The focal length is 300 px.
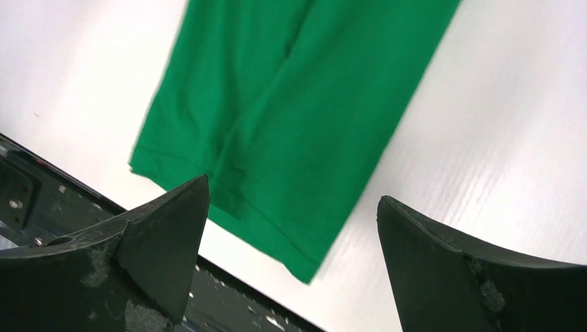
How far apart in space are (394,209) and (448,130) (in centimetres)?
13.2

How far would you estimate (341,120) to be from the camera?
0.243 m

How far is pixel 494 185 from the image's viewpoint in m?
0.215

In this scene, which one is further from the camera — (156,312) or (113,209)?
(113,209)

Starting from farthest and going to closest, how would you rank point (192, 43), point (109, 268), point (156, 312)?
point (192, 43) → point (156, 312) → point (109, 268)

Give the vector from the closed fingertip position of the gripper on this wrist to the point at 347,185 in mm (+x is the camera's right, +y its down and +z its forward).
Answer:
(46, -2, 94)

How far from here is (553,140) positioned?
0.203 meters

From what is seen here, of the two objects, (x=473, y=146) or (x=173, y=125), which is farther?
(x=173, y=125)

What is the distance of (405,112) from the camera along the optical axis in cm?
23.1

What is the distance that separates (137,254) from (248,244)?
7.70 inches

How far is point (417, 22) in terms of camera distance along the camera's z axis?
0.223 m

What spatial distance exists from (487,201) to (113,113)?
0.360 meters

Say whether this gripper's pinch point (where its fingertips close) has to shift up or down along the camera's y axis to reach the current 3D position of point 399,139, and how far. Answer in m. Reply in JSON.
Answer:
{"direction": "up", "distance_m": 0.038}

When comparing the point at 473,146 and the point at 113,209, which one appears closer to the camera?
the point at 473,146

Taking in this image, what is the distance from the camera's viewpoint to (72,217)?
0.342 m

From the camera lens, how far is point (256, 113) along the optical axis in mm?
262

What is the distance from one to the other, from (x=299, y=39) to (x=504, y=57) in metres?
0.152

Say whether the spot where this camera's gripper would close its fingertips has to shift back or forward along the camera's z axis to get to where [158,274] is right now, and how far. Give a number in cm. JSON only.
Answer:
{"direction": "back", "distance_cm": 5.2}

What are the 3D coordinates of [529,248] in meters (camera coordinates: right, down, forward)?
(0.166, 0.058, 0.210)

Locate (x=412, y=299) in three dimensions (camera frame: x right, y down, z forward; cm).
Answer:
(4.1, 4.6, 10.4)

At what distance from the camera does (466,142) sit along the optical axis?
0.219 m

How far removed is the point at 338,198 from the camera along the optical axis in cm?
24.7

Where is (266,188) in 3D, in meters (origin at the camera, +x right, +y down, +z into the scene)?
(-0.025, 0.019, 0.265)

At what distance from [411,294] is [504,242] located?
0.157 meters

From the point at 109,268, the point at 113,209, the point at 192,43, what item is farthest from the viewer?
the point at 113,209

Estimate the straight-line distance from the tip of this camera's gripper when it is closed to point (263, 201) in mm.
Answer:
120

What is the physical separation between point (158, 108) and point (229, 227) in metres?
0.136
